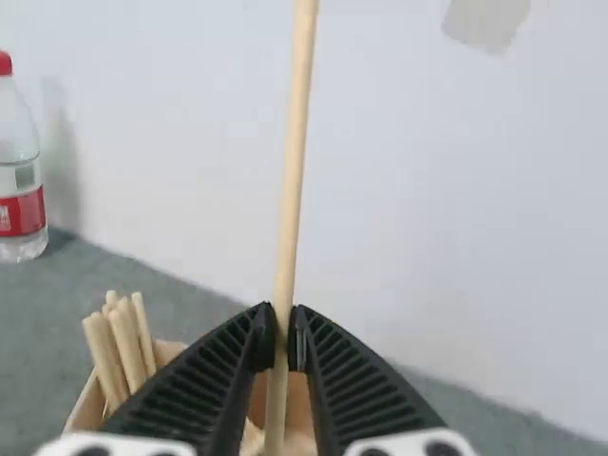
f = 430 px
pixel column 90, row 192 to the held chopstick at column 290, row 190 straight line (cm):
51.7
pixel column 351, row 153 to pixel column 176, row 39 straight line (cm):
21.2
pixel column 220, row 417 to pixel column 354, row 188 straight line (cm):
37.3
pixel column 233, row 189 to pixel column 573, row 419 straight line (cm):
44.0
